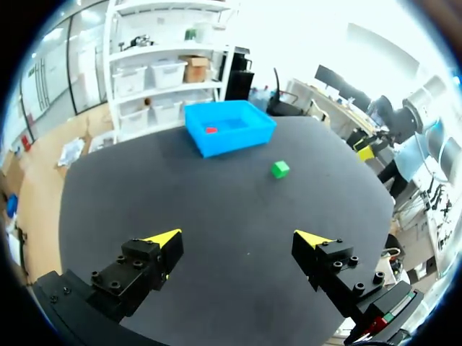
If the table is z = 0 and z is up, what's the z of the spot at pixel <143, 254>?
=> 18 centimeters
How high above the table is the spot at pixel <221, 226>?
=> 0 centimeters
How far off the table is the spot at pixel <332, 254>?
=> 21 centimeters
